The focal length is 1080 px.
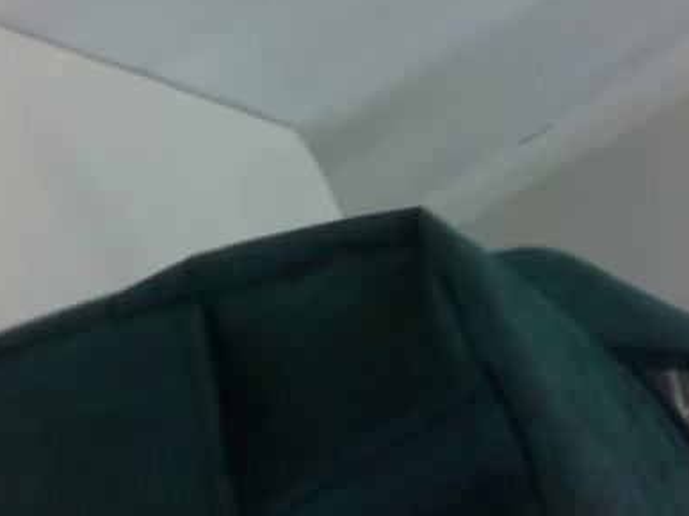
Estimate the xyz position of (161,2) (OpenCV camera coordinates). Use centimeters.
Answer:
(-9.5, -13.3, 56.0)

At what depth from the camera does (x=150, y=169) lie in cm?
58.3

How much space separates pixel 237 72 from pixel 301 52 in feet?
0.15

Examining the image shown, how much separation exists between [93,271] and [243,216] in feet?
0.67

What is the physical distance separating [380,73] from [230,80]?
151 millimetres

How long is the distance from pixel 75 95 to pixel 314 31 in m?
0.19

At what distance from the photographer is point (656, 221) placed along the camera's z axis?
4.738 ft

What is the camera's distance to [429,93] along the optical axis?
90.9 cm

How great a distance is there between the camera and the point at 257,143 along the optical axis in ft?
2.51

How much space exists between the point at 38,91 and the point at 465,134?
24.78 inches

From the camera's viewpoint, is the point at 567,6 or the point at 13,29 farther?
the point at 567,6

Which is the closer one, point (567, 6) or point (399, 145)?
point (567, 6)

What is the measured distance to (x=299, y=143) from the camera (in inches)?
33.56

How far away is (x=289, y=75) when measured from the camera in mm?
734

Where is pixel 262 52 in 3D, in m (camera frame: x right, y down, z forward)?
(-0.052, -0.130, 0.678)

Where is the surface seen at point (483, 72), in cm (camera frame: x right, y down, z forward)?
(11.7, -15.8, 91.6)

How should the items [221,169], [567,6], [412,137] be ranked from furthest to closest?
[412,137] → [567,6] → [221,169]

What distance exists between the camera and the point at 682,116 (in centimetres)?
142.8

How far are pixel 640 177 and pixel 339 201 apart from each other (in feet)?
1.71

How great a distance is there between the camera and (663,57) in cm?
116.0

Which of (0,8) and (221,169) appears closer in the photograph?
(0,8)

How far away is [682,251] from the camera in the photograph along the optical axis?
143.8cm

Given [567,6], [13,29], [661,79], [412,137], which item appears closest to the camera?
[13,29]
